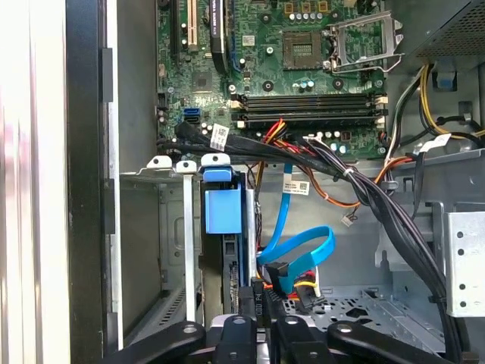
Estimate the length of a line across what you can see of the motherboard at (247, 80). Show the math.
Physical span ≈ 24.3 cm
Opposite edges: (158, 80), (384, 80)
Span in the image = 384 - 158 = 226 px
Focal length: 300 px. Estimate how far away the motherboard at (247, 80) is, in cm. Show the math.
Distance from the camera = focal length · physical span / span in the image = 300 · 24.3 / 226 = 32.3 cm
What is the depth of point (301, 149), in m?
0.266
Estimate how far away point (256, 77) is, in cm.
32.3
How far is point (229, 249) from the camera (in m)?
0.185
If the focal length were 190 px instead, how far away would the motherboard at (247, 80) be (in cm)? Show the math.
Distance from the camera = focal length · physical span / span in the image = 190 · 24.3 / 226 = 20.4 cm
